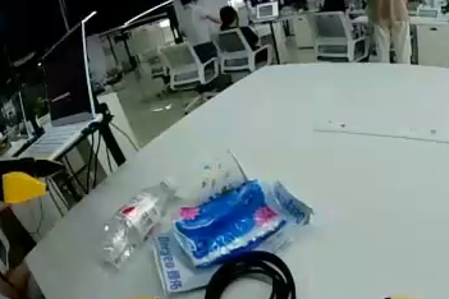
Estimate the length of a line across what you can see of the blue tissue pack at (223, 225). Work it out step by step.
True size ~ 16.0 cm
Edge pixels: (179, 244), (294, 197)
Apparent size = sqrt((294 - 179)**2 + (244 - 197)**2) = 124 px
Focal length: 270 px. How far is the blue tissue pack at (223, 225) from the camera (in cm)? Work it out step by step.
Distance = focal length * true size / apparent size = 270 * 16.0 / 124 = 34.8 cm
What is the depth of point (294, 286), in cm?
26.1
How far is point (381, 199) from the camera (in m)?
0.354
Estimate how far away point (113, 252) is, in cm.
34.5
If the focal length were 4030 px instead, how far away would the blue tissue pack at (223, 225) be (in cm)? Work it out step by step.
Distance = focal length * true size / apparent size = 4030 * 16.0 / 124 = 520.0 cm
